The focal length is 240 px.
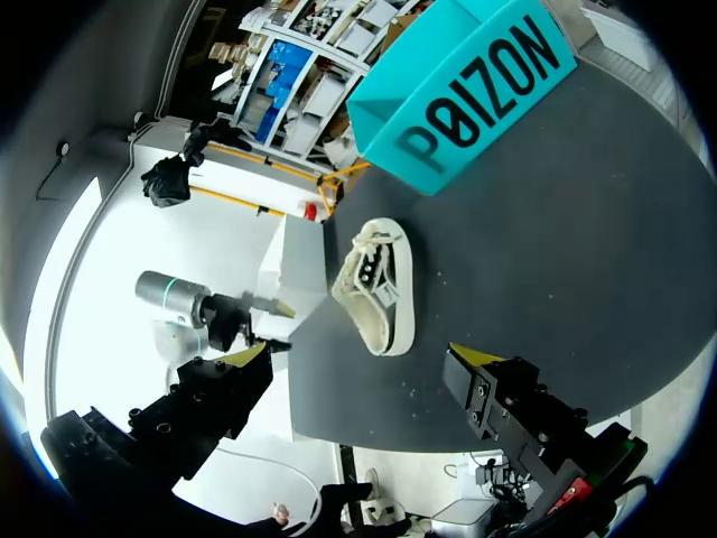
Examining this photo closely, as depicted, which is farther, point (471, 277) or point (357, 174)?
point (357, 174)

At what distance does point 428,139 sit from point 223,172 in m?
2.361

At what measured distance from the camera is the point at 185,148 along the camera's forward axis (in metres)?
1.469

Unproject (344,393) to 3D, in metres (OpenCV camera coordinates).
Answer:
(-0.034, 0.292, 0.484)

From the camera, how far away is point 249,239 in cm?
201.1

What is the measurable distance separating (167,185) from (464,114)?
1.696m

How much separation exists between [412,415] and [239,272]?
1865 mm

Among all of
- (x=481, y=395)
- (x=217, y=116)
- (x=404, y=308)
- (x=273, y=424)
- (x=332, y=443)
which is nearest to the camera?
(x=481, y=395)

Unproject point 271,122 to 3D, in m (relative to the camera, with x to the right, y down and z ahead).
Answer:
(-0.881, -1.439, 1.945)

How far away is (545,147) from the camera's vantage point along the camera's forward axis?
21.5cm

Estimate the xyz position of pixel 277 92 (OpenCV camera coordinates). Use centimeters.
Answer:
(-75.4, -159.3, 164.6)

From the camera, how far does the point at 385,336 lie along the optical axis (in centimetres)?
34.6

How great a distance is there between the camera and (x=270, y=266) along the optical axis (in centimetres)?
94.2

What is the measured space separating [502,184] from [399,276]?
0.220 m

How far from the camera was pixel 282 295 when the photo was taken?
2.067ft

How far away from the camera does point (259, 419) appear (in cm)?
131.7

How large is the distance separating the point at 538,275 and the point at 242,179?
8.315 feet

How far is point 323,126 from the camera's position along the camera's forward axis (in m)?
2.056

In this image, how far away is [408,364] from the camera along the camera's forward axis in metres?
0.355

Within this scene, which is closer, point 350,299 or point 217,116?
point 350,299

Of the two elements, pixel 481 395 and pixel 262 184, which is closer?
pixel 481 395

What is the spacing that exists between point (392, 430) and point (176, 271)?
191.1 cm

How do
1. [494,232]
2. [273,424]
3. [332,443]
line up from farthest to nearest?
[332,443] > [273,424] > [494,232]
